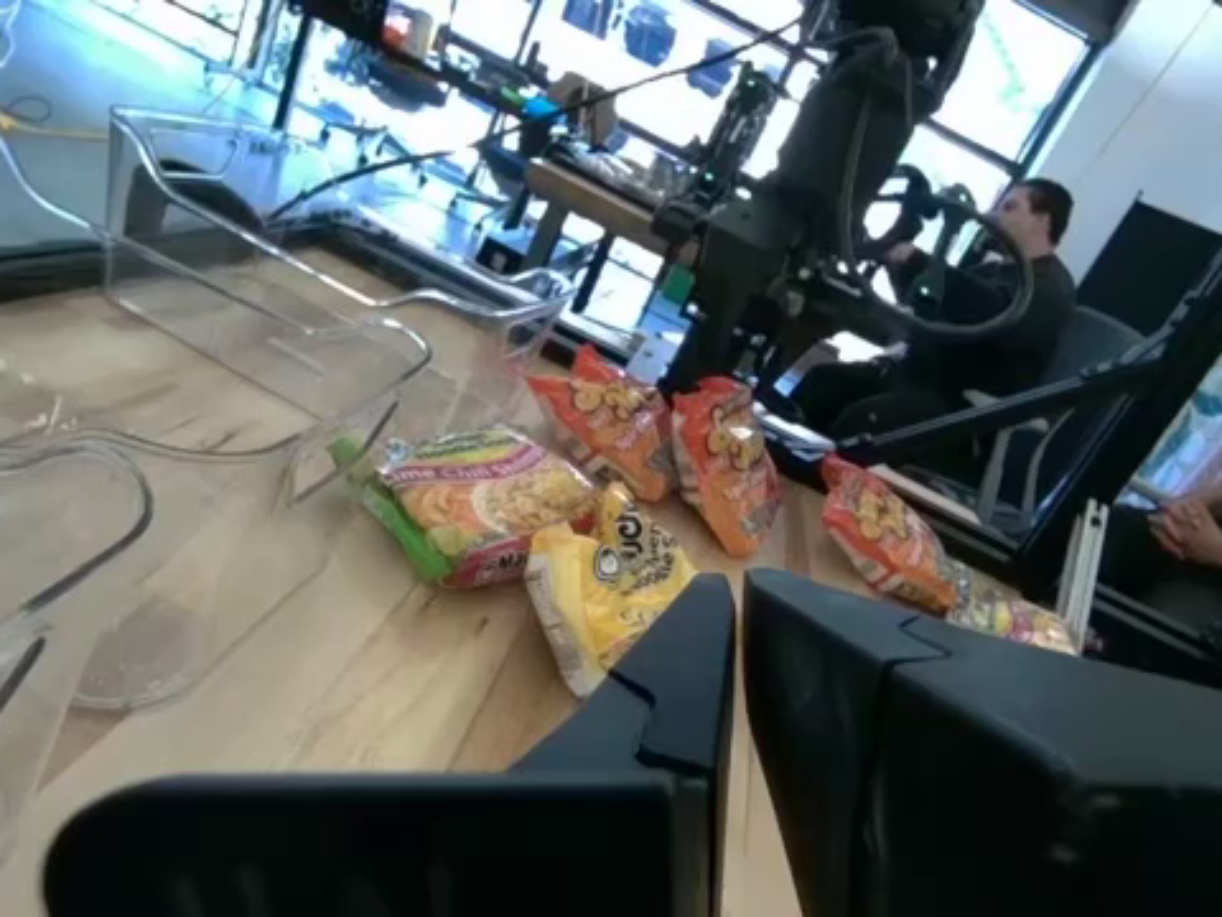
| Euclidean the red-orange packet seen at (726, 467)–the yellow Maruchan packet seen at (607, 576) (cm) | 23.8 |
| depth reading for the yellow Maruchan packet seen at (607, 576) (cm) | 36.2 |
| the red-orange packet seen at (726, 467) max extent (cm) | 12.0 |
